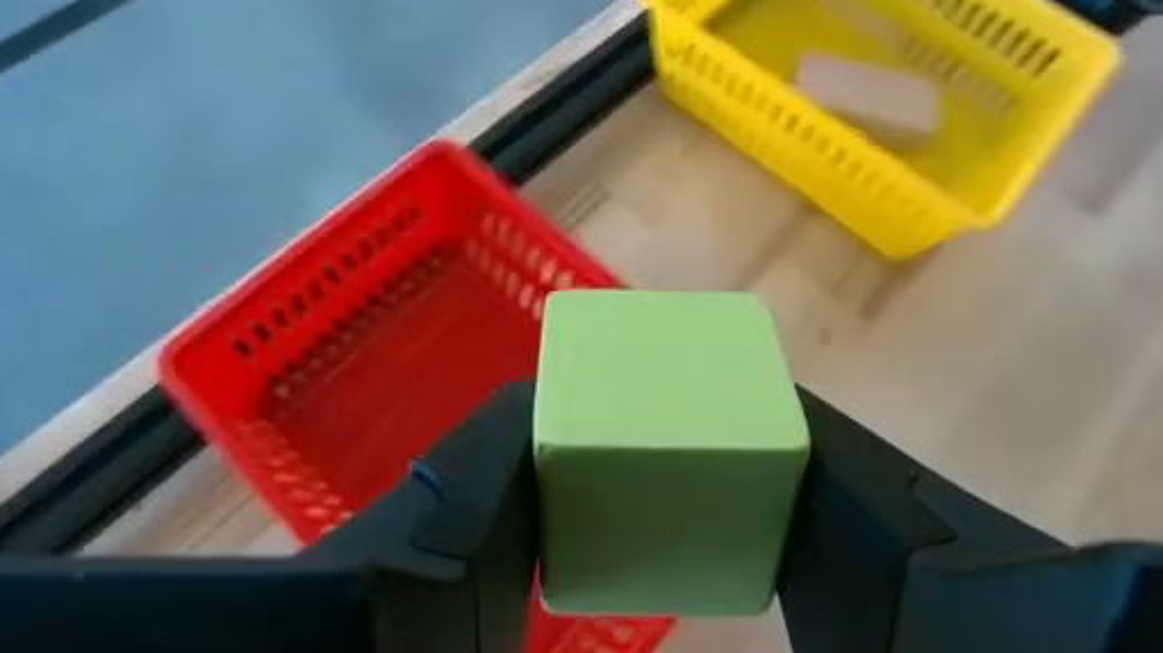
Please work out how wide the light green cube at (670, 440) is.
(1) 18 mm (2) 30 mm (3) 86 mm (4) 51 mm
(2)
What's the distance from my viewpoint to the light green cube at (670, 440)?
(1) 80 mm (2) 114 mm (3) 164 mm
(1)
